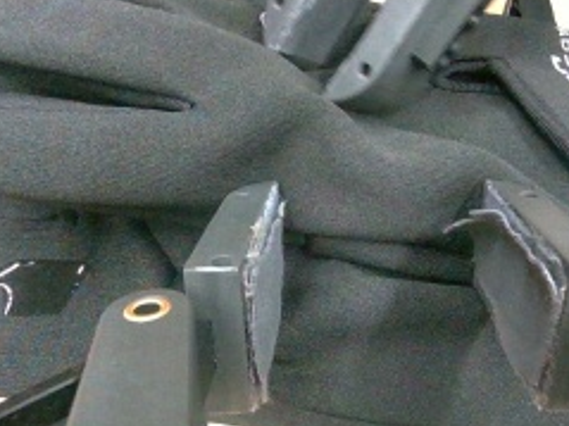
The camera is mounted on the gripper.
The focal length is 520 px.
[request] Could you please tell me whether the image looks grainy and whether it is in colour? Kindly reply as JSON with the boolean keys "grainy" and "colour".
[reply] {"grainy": true, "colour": true}
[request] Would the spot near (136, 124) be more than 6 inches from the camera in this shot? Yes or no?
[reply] No
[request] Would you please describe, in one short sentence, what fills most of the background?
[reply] Dark grey or black fabric with soft folds fills most of the background.
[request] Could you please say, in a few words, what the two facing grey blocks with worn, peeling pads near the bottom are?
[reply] Robot gripper fingers
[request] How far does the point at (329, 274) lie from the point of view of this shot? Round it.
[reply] Close to 4 inches.
